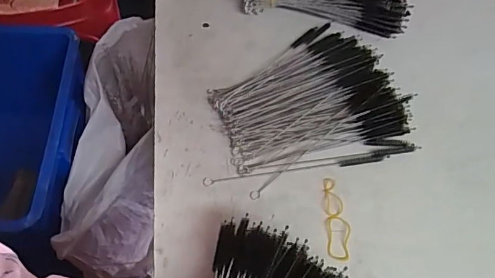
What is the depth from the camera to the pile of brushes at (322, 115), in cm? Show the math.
Opposite edges: (218, 120), (411, 96)
Actual size parallel to the image plane ≈ 21.9 cm
Size in pixels = √((411 − 218)² + (120 − 96)²) = 194 px
Focal length ≈ 440 px
Distance = focal length × actual size / size in pixels = 440 × 21.9 / 194 = 49.7 cm
